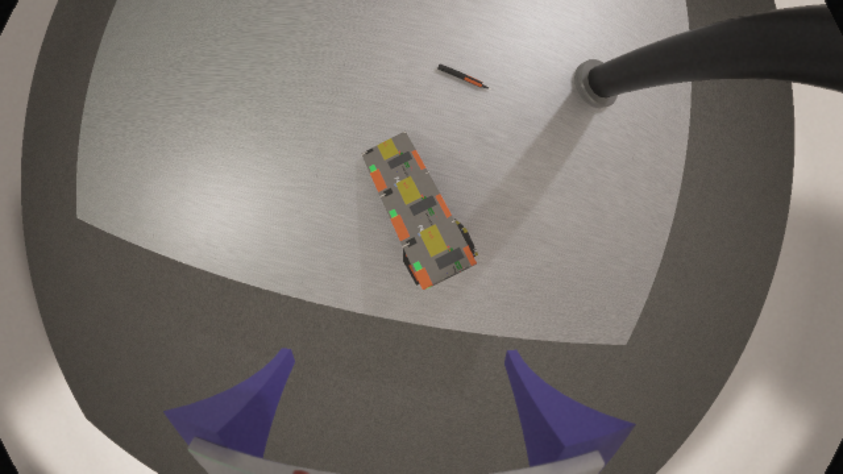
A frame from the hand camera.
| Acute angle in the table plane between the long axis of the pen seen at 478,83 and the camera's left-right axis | 22 deg |
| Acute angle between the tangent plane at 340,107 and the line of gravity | 90 deg |
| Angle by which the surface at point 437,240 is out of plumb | 60 deg |
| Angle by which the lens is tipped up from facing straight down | 14 deg |
